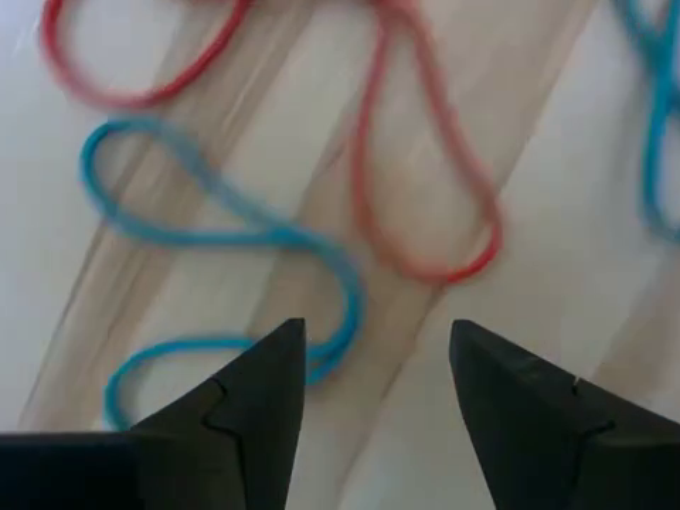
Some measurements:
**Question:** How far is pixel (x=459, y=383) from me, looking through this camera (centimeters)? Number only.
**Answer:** 9.9

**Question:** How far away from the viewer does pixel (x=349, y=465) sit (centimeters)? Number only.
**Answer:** 12.2

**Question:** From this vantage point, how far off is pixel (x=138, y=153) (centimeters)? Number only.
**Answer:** 11.2

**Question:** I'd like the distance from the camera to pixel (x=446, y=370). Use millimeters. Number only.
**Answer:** 119

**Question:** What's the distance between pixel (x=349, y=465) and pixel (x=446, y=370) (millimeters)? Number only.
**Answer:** 37

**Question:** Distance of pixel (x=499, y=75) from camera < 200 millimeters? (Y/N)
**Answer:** Y

